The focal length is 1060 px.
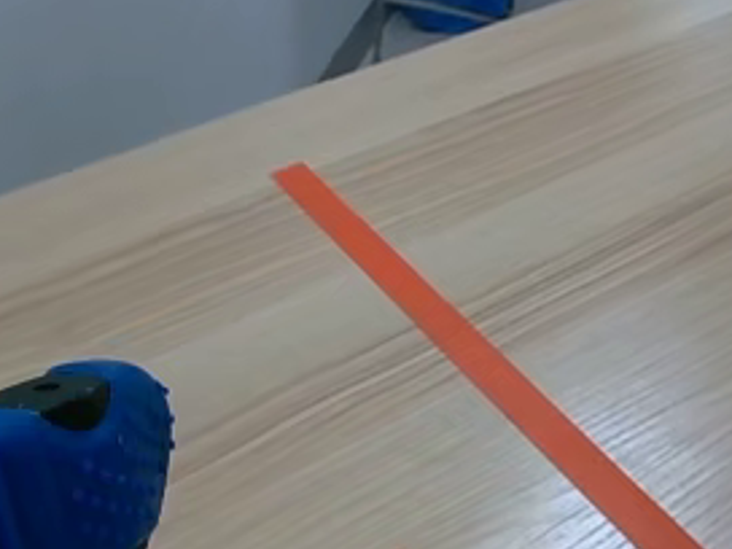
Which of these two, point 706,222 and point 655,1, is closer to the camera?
point 706,222

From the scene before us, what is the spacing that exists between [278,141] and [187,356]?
16.2 cm

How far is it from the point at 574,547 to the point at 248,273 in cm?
20.5

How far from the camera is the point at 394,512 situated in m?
0.389

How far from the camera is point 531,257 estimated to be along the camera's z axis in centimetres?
49.5

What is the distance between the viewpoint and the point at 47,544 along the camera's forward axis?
96 mm

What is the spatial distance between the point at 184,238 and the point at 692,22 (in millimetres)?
350

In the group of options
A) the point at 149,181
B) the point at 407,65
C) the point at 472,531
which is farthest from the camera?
the point at 407,65

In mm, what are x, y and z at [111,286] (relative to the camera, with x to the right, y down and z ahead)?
(-112, 6, 496)

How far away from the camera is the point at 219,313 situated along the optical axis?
478 mm

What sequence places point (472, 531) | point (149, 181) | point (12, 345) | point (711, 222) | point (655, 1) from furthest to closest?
point (655, 1) > point (149, 181) > point (711, 222) > point (12, 345) > point (472, 531)

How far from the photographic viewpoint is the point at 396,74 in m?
0.624

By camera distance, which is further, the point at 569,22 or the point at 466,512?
the point at 569,22

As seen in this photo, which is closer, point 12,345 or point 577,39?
point 12,345

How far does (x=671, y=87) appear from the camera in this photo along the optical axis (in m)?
0.601

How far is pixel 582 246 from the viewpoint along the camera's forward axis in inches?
19.60

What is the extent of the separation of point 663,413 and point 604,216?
0.131 m

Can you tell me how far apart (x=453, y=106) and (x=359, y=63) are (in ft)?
4.400

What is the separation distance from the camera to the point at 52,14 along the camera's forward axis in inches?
44.79

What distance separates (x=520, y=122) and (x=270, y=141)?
0.134 metres

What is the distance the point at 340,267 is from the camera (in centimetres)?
49.7

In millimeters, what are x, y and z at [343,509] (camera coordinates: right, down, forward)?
(-8, 87, 392)

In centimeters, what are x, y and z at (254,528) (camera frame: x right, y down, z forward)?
(-4.0, 9.3, 38.8)
